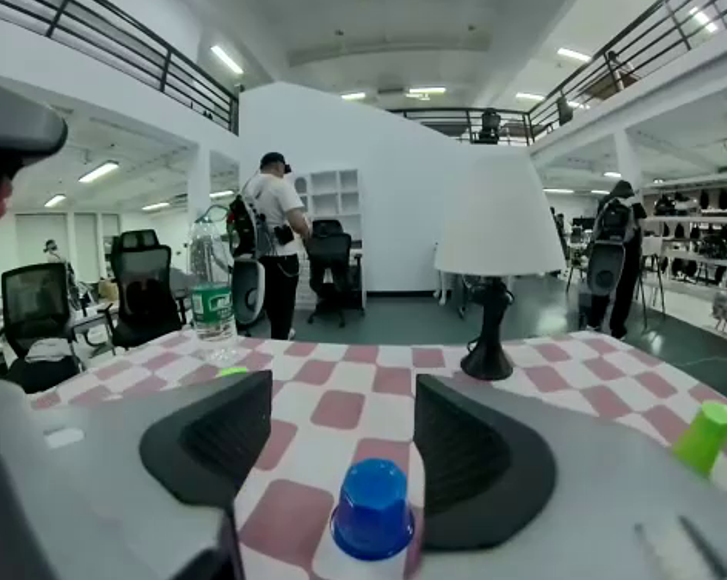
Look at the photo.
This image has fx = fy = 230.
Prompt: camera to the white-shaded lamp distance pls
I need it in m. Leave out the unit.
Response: 0.28

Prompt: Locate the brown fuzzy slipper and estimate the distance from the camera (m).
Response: not found

